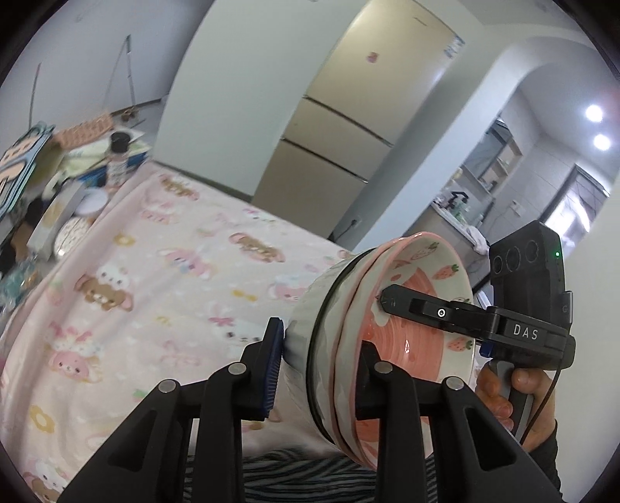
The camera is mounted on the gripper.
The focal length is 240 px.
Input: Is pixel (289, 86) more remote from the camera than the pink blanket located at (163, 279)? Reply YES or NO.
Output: YES
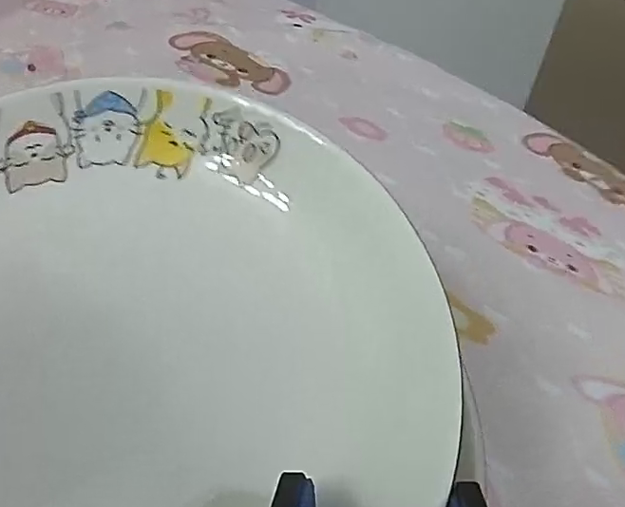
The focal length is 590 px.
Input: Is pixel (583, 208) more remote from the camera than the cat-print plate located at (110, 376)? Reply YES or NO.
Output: YES
